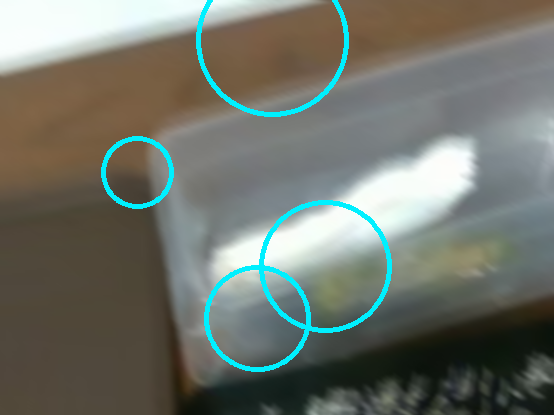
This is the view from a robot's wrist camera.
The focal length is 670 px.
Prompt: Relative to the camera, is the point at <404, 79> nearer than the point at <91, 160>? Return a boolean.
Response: true

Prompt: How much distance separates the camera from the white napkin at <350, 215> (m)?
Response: approx. 0.469m

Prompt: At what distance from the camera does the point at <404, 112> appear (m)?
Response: approx. 0.467m

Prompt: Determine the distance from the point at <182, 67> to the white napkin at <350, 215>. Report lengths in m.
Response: approx. 0.242m

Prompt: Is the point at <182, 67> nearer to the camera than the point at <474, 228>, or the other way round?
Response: the point at <474, 228>

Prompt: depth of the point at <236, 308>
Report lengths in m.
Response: approx. 0.365m

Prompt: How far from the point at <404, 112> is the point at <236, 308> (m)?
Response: approx. 0.192m

